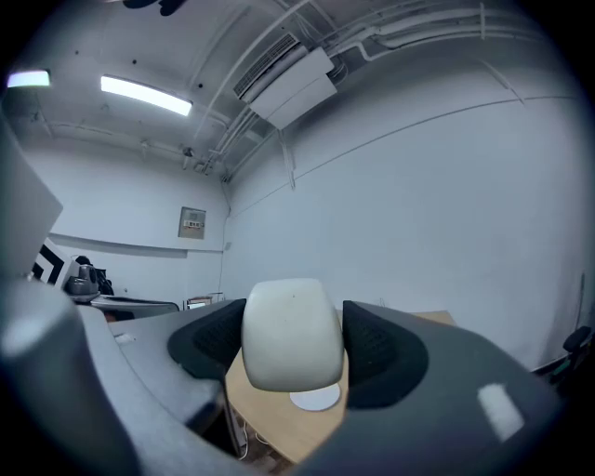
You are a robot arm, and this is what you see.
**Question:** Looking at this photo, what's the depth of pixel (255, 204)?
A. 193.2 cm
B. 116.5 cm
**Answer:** A. 193.2 cm

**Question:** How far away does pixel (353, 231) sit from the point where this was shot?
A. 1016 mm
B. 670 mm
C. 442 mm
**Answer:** A. 1016 mm

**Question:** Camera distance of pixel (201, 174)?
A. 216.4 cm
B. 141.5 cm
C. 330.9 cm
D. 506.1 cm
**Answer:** A. 216.4 cm

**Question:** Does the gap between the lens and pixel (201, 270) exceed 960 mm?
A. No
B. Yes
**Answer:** B. Yes

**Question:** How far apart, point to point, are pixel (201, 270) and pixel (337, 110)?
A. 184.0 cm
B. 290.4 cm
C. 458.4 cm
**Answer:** B. 290.4 cm

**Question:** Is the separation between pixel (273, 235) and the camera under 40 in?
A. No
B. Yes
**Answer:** A. No

